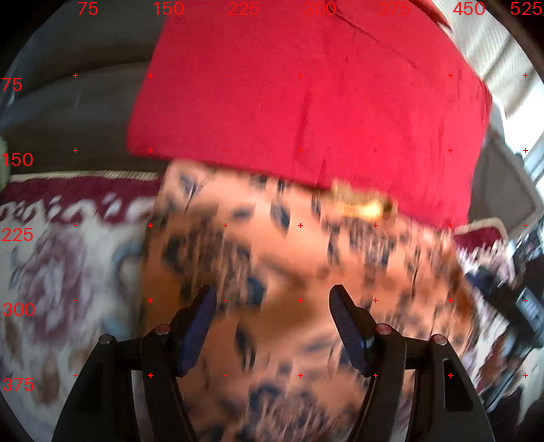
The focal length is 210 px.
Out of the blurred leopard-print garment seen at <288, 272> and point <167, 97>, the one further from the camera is point <167, 97>.
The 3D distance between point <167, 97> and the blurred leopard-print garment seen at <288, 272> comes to 24.4 centimetres.
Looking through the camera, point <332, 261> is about 18.9 centimetres away.
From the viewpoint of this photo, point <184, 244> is 14.8 centimetres away.
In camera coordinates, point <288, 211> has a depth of 19.7 centimetres.
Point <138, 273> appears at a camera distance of 14.8 centimetres.
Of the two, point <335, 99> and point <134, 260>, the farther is point <335, 99>.
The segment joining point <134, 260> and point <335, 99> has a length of 33.3 centimetres.
